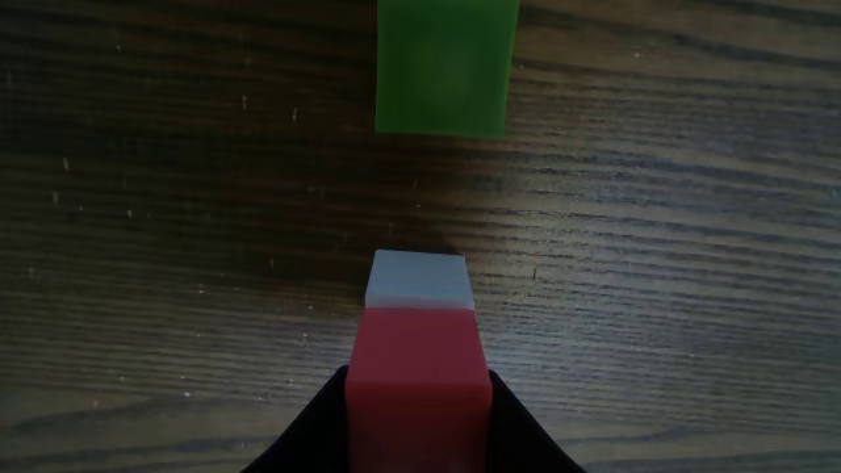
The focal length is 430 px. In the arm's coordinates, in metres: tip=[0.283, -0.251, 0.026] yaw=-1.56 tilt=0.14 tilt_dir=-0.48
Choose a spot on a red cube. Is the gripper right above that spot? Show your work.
Red cube: pixel (418, 355)
Where the gripper would land: (412, 395)
Gap right in the image ~ 0.001 m
Gap up in the image ~ 0.017 m
Image right, in the arm's axes = (cos(yaw), sin(yaw)) = (cos(-1.56), sin(-1.56)) = (0.011, -1.000)
Image up, in the arm's axes = (-sin(yaw), cos(yaw)) = (1.000, 0.011)
Move = gap right * image right + gap up * image up = 0.001 * (0.011, -1.000) + 0.017 * (1.000, 0.011) = (0.017, -0.001) m
Target = tip + move = (0.283, -0.251) + (0.017, -0.001) = (0.300, -0.252) m
Distance to move = sqrt(0.017**2 + (-0.001)**2) = 0.017 m
Lined up (within 0.02 m)? 0.017 < 0.02, so yes
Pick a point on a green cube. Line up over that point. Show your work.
Green cube: pixel (446, 66)
Where the gripper would land: (412, 395)
Gap right in the image ~ 0.007 m
Gap up in the image ~ 0.070 m
Image right, in the arm's axes = (cos(yaw), sin(yaw)) = (cos(-1.56), sin(-1.56)) = (0.011, -1.000)
Image up, in the arm's axes = (-sin(yaw), cos(yaw)) = (1.000, 0.011)
Move = gap right * image right + gap up * image up = 0.007 * (0.011, -1.000) + 0.070 * (1.000, 0.011) = (0.070, -0.006) m
Target = tip + move = (0.283, -0.251) + (0.070, -0.006) = (0.353, -0.257) m
Distance to move = sqrt(0.070**2 + (-0.006)**2) = 0.070 m
Already lined up (within 0.02 m)? 0.070 >= 0.02, so no
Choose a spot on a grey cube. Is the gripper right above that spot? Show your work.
Grey cube: pixel (418, 279)
Where the gripper would land: (412, 395)
Gap right in the image ~ 0.002 m
Gap up in the image ~ 0.019 m
Image right, in the arm's axes = (cos(yaw), sin(yaw)) = (cos(-1.56), sin(-1.56)) = (0.011, -1.000)
Image up, in the arm's axes = (-sin(yaw), cos(yaw)) = (1.000, 0.011)
Move = gap right * image right + gap up * image up = 0.002 * (0.011, -1.000) + 0.019 * (1.000, 0.011) = (0.019, -0.002) m
Target = tip + move = (0.283, -0.251) + (0.019, -0.002) = (0.302, -0.253) m
Distance to move = sqrt(0.019**2 + (-0.002)**2) = 0.019 m
Lined up (within 0.02 m)? 0.019 < 0.02, so yes
